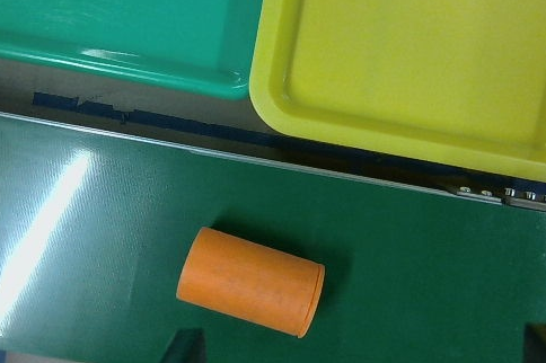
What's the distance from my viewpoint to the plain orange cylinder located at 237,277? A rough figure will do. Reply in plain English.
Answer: Somewhere near 12 inches.
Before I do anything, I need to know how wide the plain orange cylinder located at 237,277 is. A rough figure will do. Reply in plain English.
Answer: 2 inches wide.
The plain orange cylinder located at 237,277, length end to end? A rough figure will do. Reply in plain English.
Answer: Approximately 3 inches.
